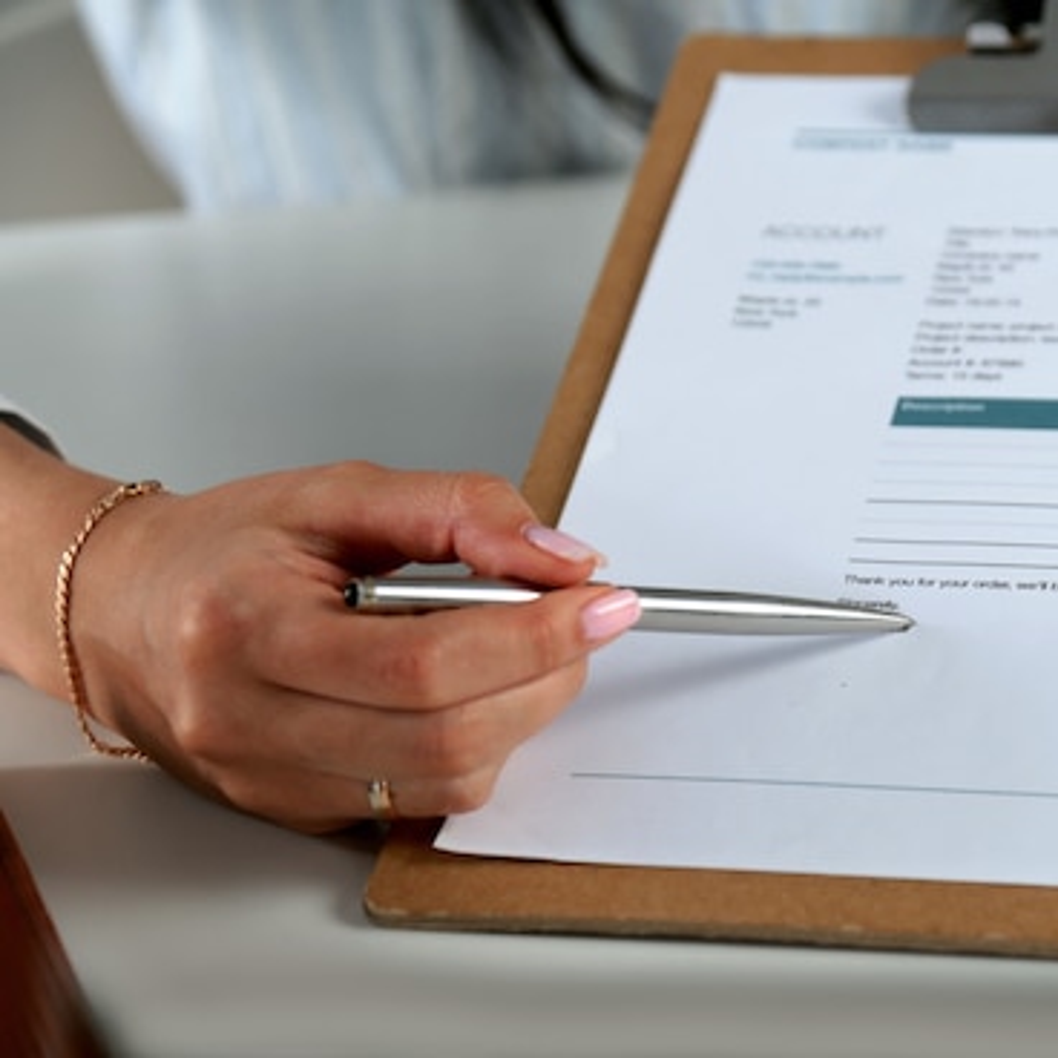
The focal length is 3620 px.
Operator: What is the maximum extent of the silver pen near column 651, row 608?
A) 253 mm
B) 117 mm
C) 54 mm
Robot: B) 117 mm
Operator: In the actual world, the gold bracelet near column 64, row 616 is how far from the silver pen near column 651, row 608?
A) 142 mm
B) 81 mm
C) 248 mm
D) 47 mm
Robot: A) 142 mm
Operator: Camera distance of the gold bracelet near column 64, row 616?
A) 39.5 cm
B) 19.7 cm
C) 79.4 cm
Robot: C) 79.4 cm
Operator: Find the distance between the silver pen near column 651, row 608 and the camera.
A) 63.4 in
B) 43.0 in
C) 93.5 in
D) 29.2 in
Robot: D) 29.2 in
